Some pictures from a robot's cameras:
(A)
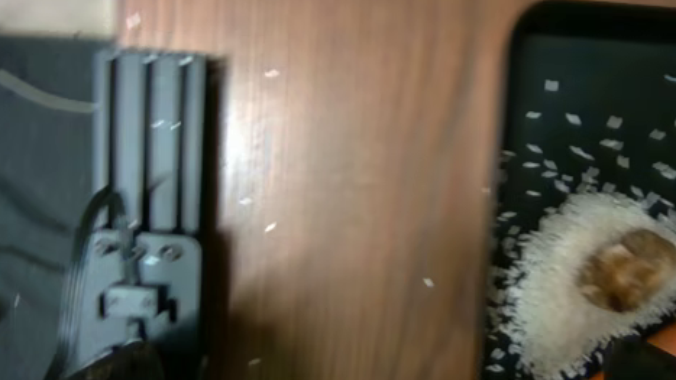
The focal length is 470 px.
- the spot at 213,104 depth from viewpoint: 11.7 inches.
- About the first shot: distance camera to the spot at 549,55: 11.0 inches.
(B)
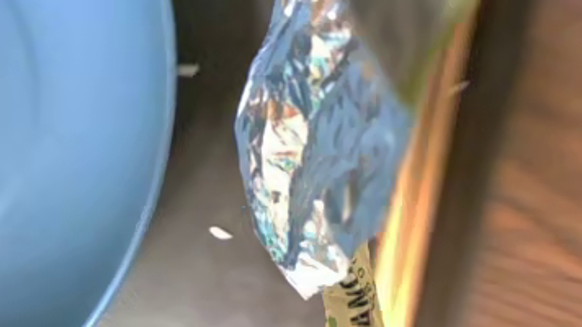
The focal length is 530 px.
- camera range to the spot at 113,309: 6.8 inches.
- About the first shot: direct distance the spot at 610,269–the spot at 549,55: 5.5 inches.
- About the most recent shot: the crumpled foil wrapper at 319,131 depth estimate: 3.1 inches.
